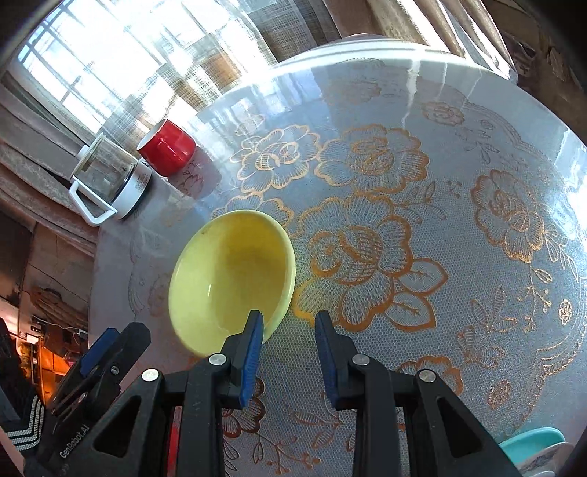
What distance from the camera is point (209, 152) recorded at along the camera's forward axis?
0.332 metres

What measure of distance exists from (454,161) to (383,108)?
0.120 meters

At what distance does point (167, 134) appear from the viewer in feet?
0.950

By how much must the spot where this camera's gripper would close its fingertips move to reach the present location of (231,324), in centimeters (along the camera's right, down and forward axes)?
(-4.7, 1.9, 4.4)

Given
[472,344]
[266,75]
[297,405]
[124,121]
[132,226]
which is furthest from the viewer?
[124,121]

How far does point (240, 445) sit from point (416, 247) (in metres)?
0.213

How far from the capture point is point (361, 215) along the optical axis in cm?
17.7

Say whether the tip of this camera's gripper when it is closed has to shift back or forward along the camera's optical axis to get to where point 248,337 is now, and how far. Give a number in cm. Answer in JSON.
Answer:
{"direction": "back", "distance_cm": 3.6}

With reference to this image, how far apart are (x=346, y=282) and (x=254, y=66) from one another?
84.5 centimetres

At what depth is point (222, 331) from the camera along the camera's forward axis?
0.555ft

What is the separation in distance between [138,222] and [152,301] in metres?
0.191

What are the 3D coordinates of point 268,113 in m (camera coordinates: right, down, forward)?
(-0.033, -0.232, 0.312)

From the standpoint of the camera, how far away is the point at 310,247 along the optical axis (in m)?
0.184

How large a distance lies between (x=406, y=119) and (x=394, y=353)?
24.2cm

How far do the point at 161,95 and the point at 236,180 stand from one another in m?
0.703

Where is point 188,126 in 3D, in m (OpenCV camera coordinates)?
(-0.248, -0.323, 0.454)

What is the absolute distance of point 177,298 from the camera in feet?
0.559

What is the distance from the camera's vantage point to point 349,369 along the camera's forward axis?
75 mm

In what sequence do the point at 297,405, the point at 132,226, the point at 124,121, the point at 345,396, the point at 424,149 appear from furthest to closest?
the point at 124,121 > the point at 132,226 > the point at 424,149 > the point at 297,405 > the point at 345,396

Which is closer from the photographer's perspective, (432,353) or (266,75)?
(432,353)

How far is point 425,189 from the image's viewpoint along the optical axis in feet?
0.527

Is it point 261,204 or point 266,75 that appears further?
point 266,75

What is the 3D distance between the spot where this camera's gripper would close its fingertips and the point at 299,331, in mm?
37

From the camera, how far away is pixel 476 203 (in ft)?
0.444

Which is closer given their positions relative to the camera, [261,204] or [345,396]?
[345,396]

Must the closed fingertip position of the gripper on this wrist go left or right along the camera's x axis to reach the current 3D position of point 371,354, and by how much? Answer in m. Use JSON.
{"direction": "right", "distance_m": 0.054}

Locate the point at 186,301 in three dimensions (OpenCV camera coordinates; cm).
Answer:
(-8.6, 3.8, 17.5)
